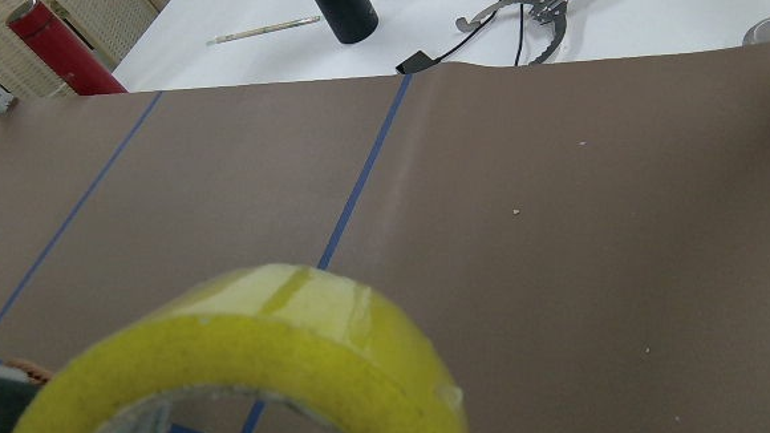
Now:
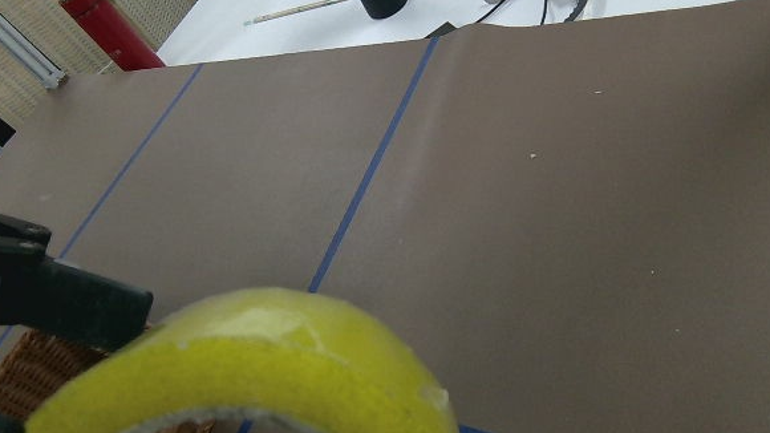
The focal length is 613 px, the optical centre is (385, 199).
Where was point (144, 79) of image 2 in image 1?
[99, 106]
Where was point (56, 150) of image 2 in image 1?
[4, 182]
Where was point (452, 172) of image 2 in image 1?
[429, 227]
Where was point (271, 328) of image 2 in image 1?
moved
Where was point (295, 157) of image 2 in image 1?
[261, 202]
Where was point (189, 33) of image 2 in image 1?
[148, 51]
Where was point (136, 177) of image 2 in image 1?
[89, 217]
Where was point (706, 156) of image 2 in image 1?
[699, 222]
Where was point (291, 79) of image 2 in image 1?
[256, 113]
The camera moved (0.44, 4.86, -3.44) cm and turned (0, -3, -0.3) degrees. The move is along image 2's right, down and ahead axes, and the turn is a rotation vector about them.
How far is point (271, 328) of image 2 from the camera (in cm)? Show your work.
Same point in image 1: it moved, so can't triangulate
Depth ≈ 13.2 cm
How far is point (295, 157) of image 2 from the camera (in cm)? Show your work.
Same point in image 1: (261, 202)
Lens distortion: small
Without the rotation = (261, 202) rotated by (0, 3, 0.3) degrees = (294, 201)
Disparity in y = 201 − 157 = 44 px
Pixels from centre = 201 − 199 = 2 px
Depth = (focal length × move down − pixels from centre × move ahead) ÷ disparity = (613 × 4.86 − 2 × (-3.44)) ÷ 44 = (2979.18 − (-6.88)) ÷ 44 = 2986.06 ÷ 44 = 67.9 cm
